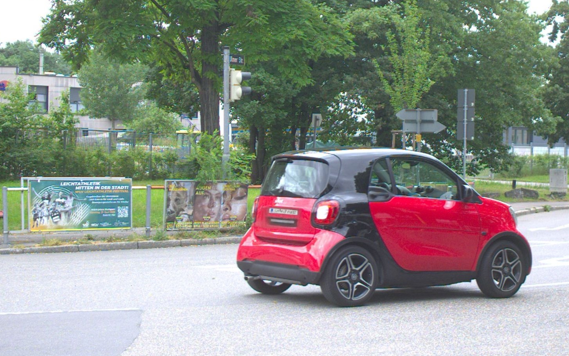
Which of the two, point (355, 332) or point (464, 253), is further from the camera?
point (464, 253)

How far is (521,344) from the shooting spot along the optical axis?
10435 mm

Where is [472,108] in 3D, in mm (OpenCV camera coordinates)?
(6262, -2291, 44721)

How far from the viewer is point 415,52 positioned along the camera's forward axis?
43.1 m

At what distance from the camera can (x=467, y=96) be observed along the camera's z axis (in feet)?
175

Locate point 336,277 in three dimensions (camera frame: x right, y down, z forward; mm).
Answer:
(491, 936, 12669)

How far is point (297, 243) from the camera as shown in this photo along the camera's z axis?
12433 mm

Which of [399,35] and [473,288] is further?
[399,35]

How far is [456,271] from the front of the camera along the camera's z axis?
13.2m

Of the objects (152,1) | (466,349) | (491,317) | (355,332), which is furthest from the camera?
(152,1)

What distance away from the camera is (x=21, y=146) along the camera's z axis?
155 feet

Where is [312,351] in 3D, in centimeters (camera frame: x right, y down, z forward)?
(21, 128, 1001)

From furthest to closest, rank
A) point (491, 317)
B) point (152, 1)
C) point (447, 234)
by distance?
point (152, 1)
point (447, 234)
point (491, 317)

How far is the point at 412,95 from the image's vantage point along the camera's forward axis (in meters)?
43.1

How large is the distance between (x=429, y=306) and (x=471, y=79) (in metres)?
37.8

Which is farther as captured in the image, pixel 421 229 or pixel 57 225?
pixel 57 225

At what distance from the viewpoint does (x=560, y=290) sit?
14.8 m

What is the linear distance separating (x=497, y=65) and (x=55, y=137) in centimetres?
1644

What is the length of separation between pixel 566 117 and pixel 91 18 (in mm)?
24537

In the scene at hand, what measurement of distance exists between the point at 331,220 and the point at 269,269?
761mm

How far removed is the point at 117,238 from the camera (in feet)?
76.3

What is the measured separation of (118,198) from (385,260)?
1142cm

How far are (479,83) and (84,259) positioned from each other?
33321 mm
